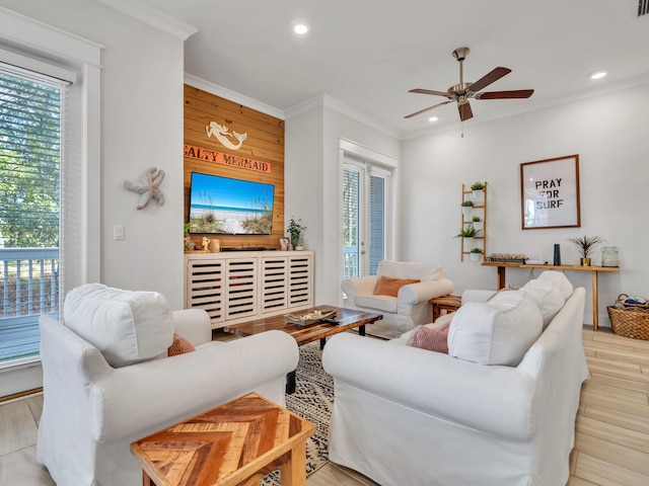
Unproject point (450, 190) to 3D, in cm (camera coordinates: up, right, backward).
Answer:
(85, 207, -543)

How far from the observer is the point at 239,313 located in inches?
147

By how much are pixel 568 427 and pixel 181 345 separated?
5.99ft

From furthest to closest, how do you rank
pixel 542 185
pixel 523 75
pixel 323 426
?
pixel 542 185 > pixel 523 75 > pixel 323 426

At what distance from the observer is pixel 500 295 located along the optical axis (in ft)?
4.70

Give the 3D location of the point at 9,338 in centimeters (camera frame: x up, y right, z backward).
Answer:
(-66, -217, -229)

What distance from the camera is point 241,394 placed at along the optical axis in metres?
1.29

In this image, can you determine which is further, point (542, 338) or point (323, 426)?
point (323, 426)

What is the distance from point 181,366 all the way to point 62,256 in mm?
1978

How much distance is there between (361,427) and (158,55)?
324cm

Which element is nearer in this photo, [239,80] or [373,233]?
[239,80]

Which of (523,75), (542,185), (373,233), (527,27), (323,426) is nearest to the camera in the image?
(323,426)

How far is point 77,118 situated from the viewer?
2.58 meters

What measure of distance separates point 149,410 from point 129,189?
2.18 metres

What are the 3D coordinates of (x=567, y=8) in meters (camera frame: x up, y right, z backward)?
(1.96, 2.03, -2.77)

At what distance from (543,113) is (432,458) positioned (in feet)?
16.3

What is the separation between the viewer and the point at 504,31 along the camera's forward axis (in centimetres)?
307

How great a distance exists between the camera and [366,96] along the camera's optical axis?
446cm

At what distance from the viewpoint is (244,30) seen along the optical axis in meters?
3.07

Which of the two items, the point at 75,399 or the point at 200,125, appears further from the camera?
the point at 200,125

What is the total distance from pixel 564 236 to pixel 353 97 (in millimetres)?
3367

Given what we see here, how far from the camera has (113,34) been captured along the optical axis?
2.61 meters

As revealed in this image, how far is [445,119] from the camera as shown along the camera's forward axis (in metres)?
5.24
